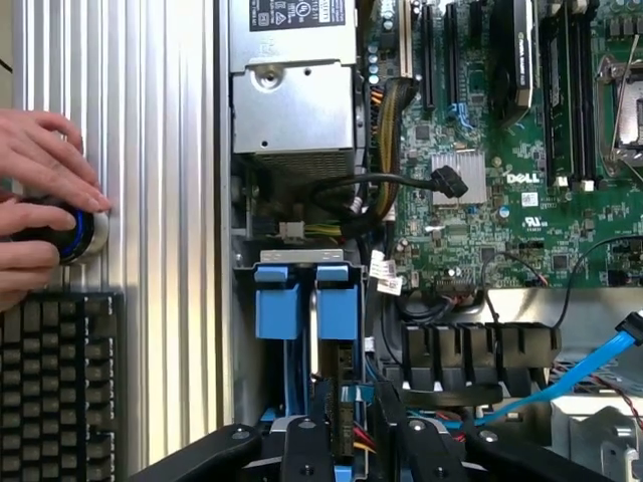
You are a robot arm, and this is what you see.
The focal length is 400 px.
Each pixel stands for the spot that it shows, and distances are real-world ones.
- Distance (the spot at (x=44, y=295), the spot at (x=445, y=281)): 37 cm
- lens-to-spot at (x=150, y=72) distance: 39 cm
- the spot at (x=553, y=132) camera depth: 33 cm
